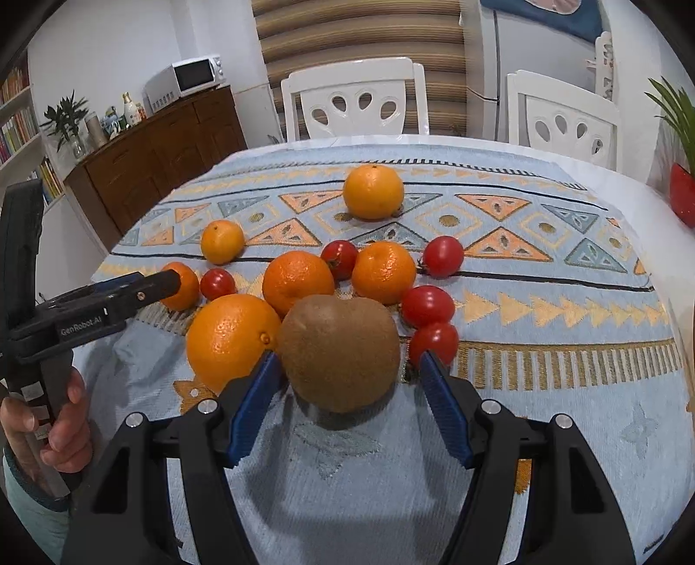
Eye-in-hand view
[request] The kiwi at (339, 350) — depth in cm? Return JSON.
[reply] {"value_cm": 10.9}
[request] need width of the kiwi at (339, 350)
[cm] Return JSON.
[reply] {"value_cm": 5.8}
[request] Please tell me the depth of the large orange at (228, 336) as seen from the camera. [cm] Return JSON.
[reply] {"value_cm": 11.7}
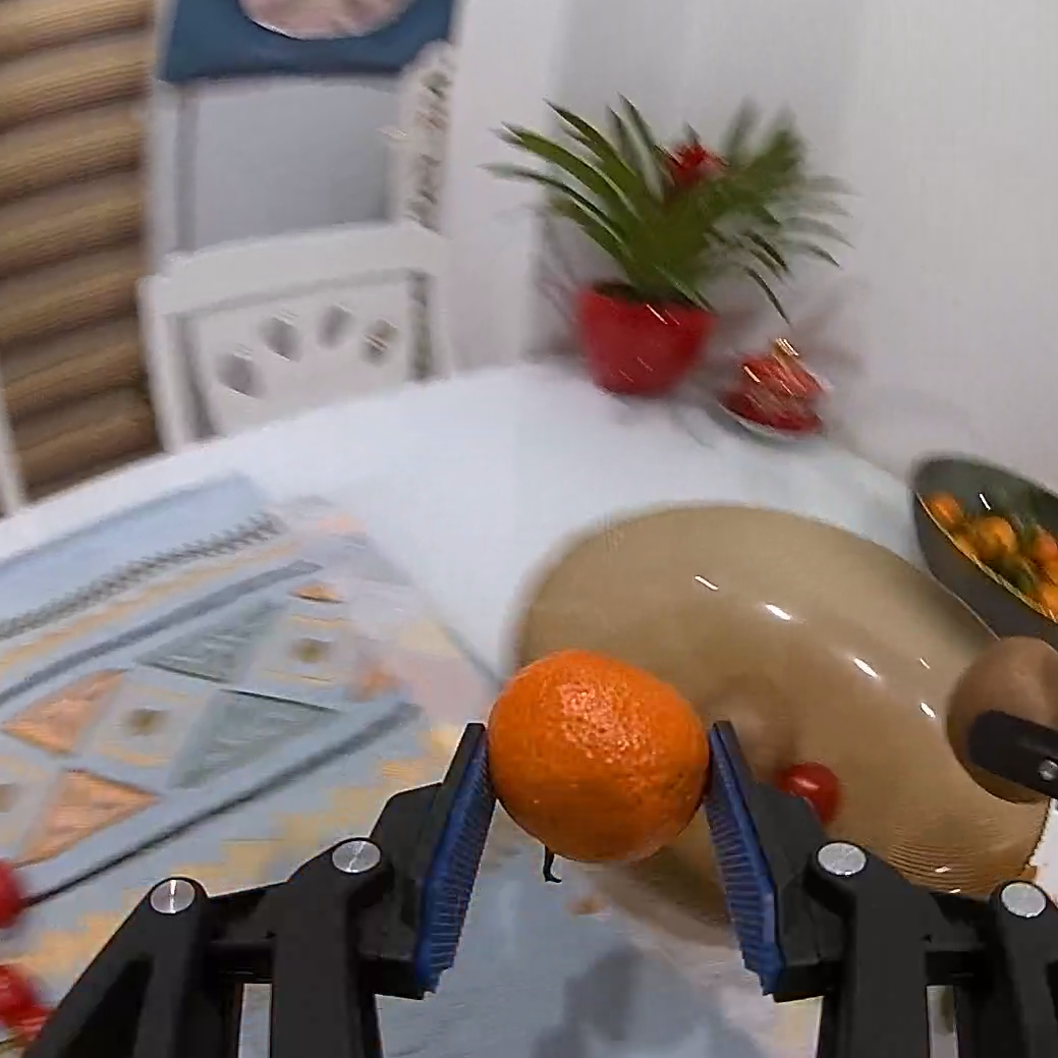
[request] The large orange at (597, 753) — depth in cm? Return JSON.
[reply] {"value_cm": 10.0}
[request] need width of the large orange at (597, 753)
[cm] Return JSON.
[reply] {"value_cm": 4.0}
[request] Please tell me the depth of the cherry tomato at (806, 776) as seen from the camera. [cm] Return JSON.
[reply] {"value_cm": 26.0}
